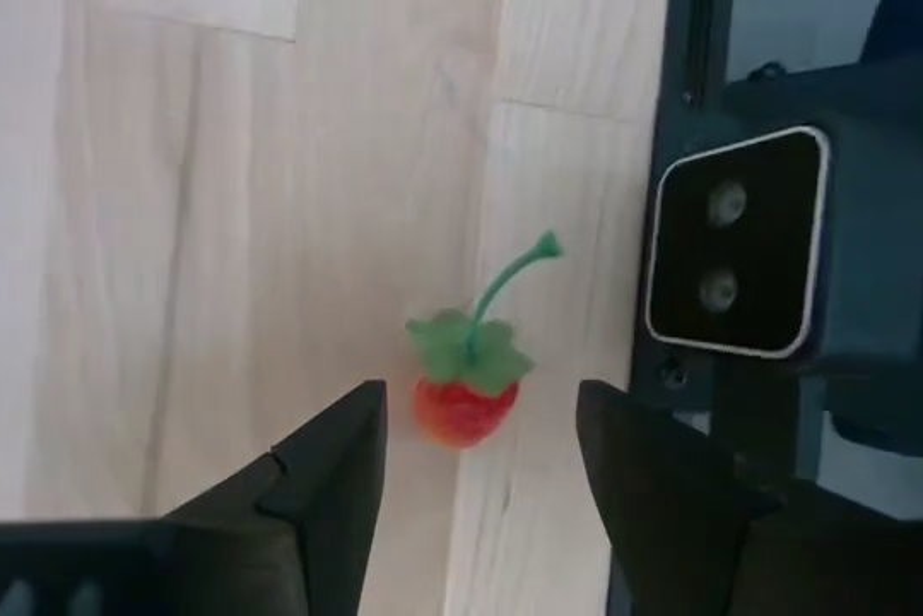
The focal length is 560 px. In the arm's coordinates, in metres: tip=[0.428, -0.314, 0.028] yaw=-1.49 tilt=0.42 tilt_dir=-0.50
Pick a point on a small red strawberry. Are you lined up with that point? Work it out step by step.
Small red strawberry: pixel (465, 406)
Spot straight below the gripper: (467, 399)
Error right in the picture ≈ 0.000 m
Error up in the picture ≈ -0.001 m
Picture right, in the arm's axes = (cos(yaw), sin(yaw)) = (cos(-1.49), sin(-1.49)) = (0.081, -0.997)
Picture up, in the arm's axes = (-sin(yaw), cos(yaw)) = (0.997, 0.081)
Move = error right · picture right + error up · picture up = 0.000 · (0.081, -0.997) + (-0.001) · (0.997, 0.081) = (-0.001, 0.000) m
Goal = tip + move = (0.428, -0.314) + (-0.001, 0.000) = (0.427, -0.314) m
Distance to move = √((-0.001)² + 0.000²) = 0.001 m
Lined up (within 0.02 m)? 0.001 < 0.02, so yes
